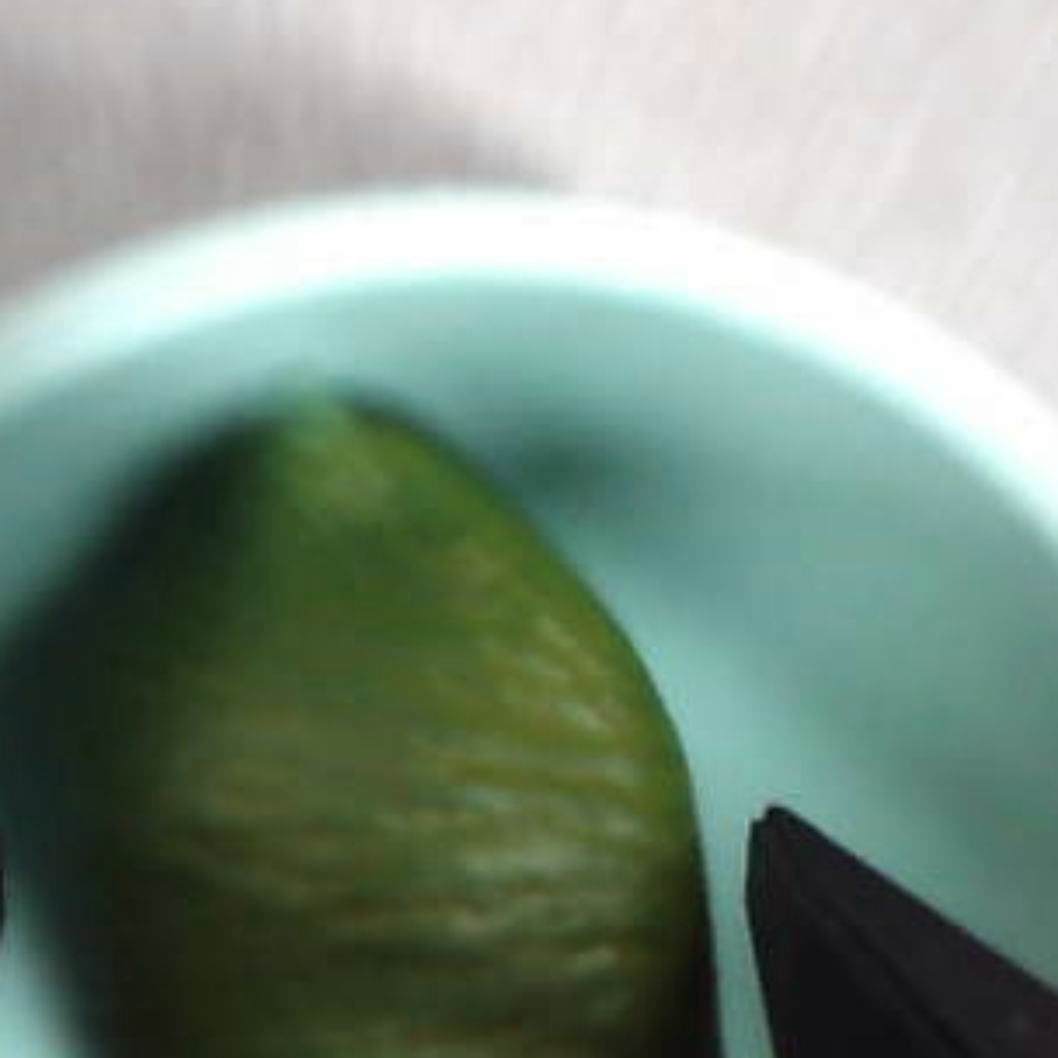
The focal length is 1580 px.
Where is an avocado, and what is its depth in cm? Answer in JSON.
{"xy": [391, 864], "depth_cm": 10.5}
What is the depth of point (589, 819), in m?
0.108
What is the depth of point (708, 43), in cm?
16.4
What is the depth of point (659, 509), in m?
0.137
